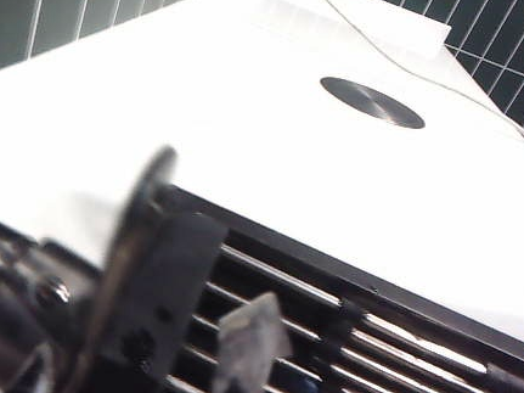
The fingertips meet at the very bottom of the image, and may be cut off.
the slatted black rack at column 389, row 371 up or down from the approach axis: Down.
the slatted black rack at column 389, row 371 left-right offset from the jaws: 14.5 cm to the right.
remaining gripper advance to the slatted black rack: 19.3 cm.
